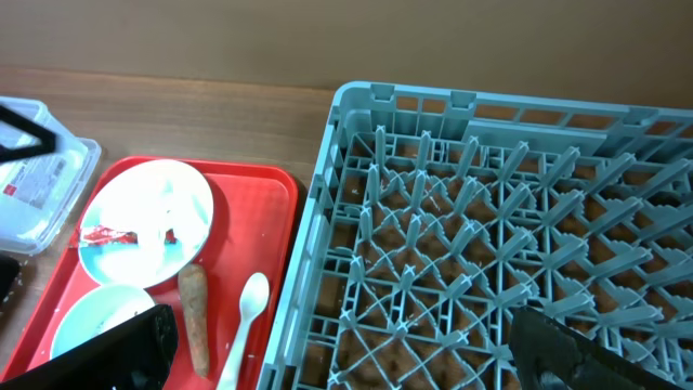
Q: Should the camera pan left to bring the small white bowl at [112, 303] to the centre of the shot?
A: yes
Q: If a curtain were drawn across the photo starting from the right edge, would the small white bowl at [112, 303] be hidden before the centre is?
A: no
